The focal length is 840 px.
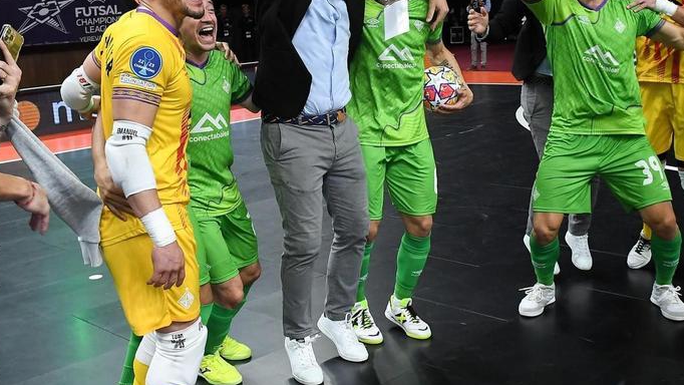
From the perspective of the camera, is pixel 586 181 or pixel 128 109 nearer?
pixel 128 109

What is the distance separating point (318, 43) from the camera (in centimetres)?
408

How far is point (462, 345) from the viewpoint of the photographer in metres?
4.59

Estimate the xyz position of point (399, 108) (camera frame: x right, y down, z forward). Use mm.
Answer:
(309, -450, 4483)

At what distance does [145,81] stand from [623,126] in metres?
2.79

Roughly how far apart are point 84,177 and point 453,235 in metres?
4.75

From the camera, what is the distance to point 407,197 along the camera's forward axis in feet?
15.1

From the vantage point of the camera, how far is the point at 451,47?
23639 mm

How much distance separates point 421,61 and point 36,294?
3.07 meters

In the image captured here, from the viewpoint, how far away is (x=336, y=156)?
4.13 meters

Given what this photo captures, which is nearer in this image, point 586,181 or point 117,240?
point 117,240

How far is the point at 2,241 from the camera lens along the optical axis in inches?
277

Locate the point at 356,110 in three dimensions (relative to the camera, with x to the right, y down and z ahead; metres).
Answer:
(0.08, -0.45, 4.57)

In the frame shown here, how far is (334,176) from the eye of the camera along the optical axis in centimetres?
421

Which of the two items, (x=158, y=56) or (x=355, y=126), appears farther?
(x=355, y=126)

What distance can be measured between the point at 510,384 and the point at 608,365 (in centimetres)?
54

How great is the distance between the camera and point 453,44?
23.6 meters

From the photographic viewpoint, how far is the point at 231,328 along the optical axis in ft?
16.3

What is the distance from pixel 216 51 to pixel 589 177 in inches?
84.3

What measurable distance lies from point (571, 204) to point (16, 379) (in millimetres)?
3077

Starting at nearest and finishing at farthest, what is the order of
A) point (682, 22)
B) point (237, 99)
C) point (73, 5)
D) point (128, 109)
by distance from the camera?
point (128, 109) < point (237, 99) < point (682, 22) < point (73, 5)

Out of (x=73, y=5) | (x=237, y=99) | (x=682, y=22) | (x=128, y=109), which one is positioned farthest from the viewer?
(x=73, y=5)

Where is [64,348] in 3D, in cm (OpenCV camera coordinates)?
(-156, 87, 479)
